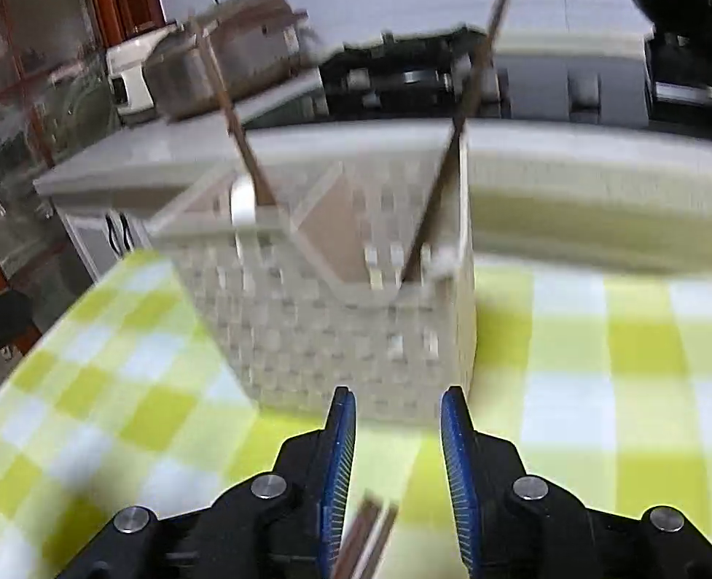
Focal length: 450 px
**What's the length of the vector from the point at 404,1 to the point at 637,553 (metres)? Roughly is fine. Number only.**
1.01

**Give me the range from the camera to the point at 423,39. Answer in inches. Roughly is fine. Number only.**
22

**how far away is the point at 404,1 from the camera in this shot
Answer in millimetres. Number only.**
822

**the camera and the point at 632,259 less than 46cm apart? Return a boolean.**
True

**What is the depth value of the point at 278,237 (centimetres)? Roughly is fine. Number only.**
19

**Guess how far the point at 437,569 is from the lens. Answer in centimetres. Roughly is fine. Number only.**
19

